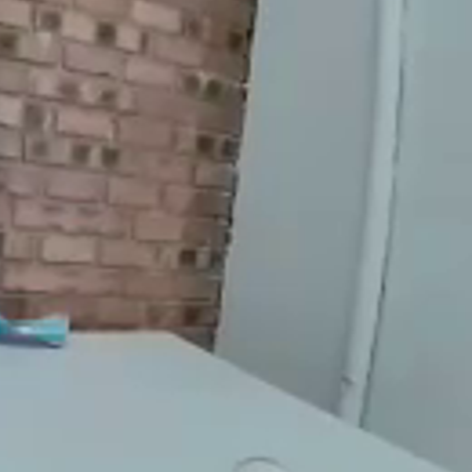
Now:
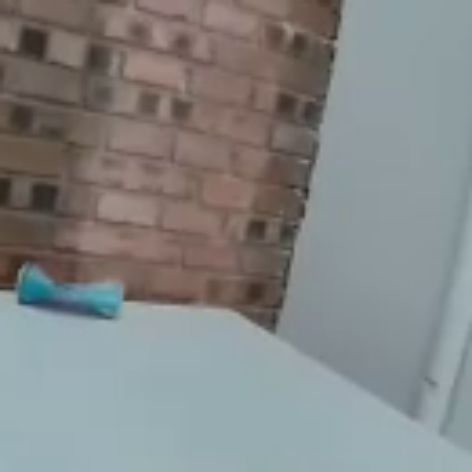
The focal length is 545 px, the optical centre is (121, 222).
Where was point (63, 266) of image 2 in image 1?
[14, 305]
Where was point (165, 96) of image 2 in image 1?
[95, 145]
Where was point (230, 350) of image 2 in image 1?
[178, 370]
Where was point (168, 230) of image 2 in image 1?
[107, 265]
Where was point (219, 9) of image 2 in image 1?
[139, 63]
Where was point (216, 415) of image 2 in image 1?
[151, 420]
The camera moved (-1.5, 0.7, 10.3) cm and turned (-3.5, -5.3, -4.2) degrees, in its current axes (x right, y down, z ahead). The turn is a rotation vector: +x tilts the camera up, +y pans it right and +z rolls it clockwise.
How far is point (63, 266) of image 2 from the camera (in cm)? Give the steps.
In image 1: (14, 305)
Lens distortion: small
Without the rotation = (14, 305) rotated by (3.5, 5.3, 4.2) degrees = (62, 264)
Disparity in y = 264 - 266 = -2 px, too small to triangulate
Estimated depth ≈ 91.6 cm
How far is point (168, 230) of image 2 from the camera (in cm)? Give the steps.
In image 1: (107, 265)
Lens distortion: small
Without the rotation = (107, 265) rotated by (3.5, 5.3, 4.2) degrees = (156, 232)
Disparity in x = 156 - 168 = -12 px
Pixels from centre = 156 - 121 = 35 px
Depth = (focal length · move right - pixels from centre · move ahead) / disparity = (545 · (-1.5) - 35 · 10.3) / (-12) = (-817.5 - 360.5) / (-12) = -1178 / (-12) = 98.2 cm
